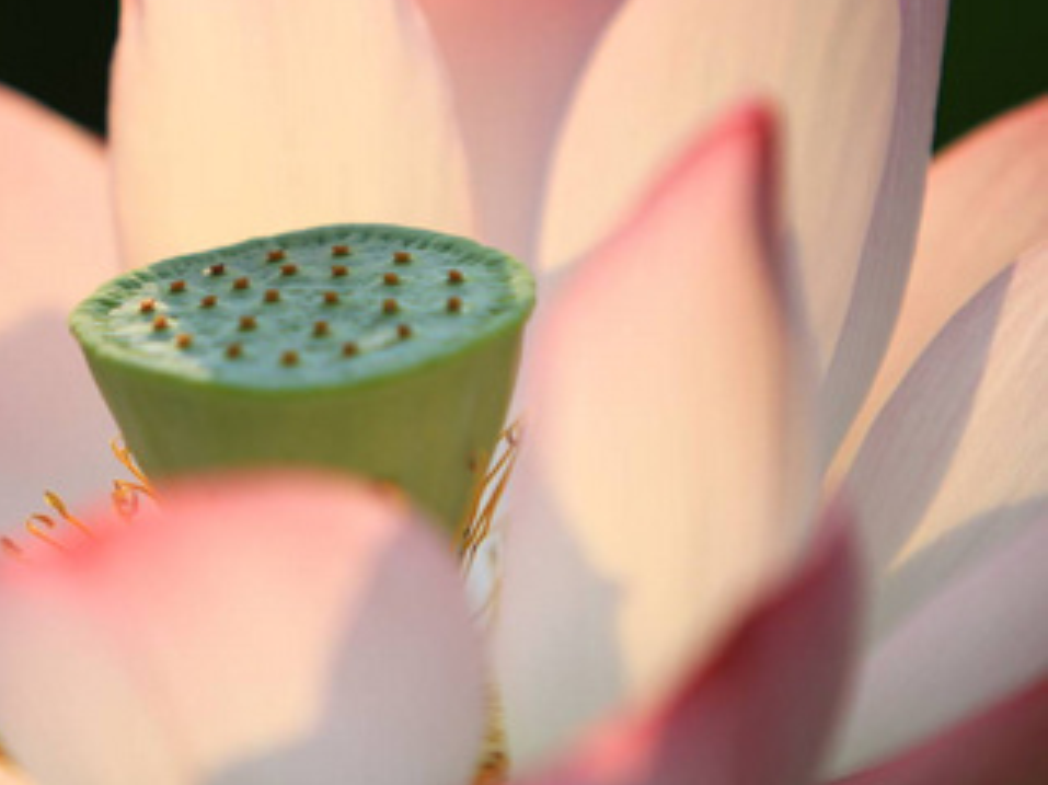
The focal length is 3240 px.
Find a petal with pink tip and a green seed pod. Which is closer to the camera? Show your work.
Petal with pink tip: at (655, 448), depth: about 19.4 cm
Green seed pod: at (317, 356), depth: about 22.6 cm
Compare the depths: 19.4 < 22.6
Closer to the camera: petal with pink tip
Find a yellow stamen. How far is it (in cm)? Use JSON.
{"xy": [491, 494], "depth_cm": 27.5}
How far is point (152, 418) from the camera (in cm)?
23.0
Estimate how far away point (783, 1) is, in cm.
24.6
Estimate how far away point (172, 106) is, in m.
0.265
